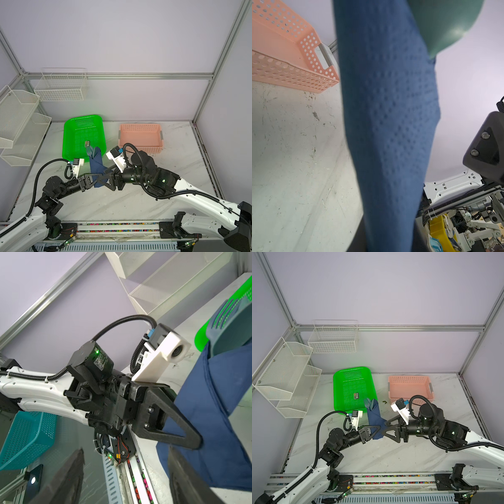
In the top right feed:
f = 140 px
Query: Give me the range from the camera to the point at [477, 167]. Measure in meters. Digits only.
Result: 0.128
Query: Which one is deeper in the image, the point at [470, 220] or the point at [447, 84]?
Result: point at [470, 220]
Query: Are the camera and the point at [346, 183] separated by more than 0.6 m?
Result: nope
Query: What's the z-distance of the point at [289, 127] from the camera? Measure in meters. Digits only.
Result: 0.331
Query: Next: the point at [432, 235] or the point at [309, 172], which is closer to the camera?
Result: point at [309, 172]
